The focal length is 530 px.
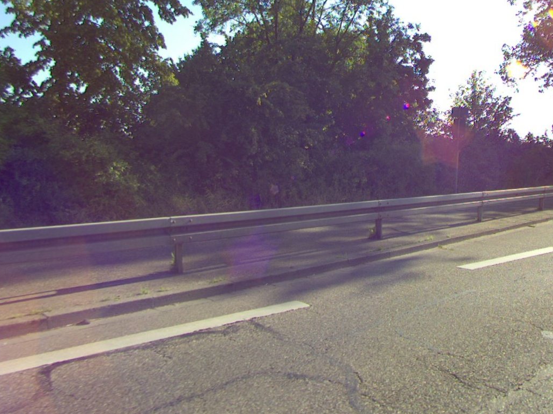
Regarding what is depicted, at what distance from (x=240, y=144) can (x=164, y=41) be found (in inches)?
198

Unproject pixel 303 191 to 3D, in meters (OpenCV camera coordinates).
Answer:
(0.68, -0.36, 12.84)

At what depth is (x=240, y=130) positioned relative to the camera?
12281 mm

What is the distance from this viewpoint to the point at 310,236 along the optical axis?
8.91 meters

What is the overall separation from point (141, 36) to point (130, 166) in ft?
22.3

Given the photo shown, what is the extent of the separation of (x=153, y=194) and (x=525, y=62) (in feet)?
102

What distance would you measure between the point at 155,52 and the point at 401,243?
478 inches

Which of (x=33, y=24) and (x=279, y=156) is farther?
(x=33, y=24)

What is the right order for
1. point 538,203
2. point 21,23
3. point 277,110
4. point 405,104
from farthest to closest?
point 405,104 → point 538,203 → point 21,23 → point 277,110

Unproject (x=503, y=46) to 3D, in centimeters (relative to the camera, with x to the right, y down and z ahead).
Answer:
(1466, -992, 3270)

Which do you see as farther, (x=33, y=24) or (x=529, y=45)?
(x=529, y=45)

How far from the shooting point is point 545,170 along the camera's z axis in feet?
77.2

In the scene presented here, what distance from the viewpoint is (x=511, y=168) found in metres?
21.7

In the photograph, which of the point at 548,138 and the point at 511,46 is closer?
the point at 548,138

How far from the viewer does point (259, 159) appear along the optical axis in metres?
12.3

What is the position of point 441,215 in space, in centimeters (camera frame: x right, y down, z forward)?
(383, 19, 1217)

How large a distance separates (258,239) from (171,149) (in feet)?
15.0

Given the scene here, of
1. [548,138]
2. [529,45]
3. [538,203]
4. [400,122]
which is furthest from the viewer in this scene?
[529,45]

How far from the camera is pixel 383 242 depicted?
8.61 m

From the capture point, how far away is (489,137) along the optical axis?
18.8 metres

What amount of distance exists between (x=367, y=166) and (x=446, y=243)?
5.84m

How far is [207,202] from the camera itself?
36.2 ft

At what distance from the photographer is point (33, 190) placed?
9.05 metres
